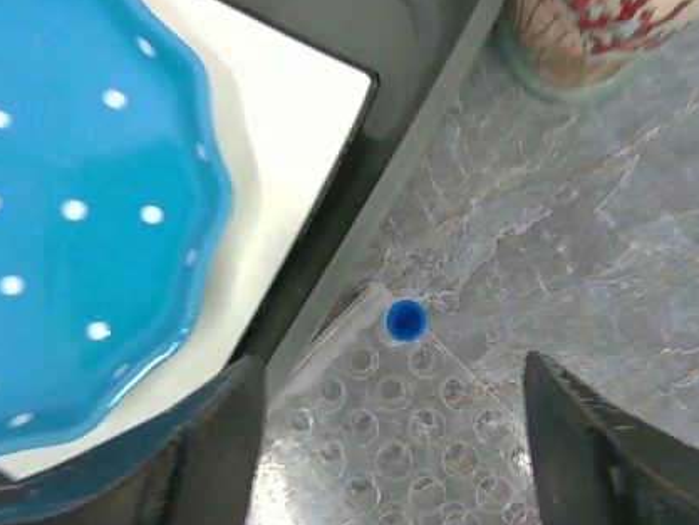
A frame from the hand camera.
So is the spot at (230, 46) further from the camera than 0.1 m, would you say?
yes
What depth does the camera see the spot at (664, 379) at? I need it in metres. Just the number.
0.289
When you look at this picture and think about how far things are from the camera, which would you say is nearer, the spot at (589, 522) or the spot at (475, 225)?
spot at (589, 522)
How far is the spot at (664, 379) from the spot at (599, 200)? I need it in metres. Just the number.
0.089
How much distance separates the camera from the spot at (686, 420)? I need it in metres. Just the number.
0.286
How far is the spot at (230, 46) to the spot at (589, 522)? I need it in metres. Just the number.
0.243
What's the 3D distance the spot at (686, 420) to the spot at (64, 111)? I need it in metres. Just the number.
0.294
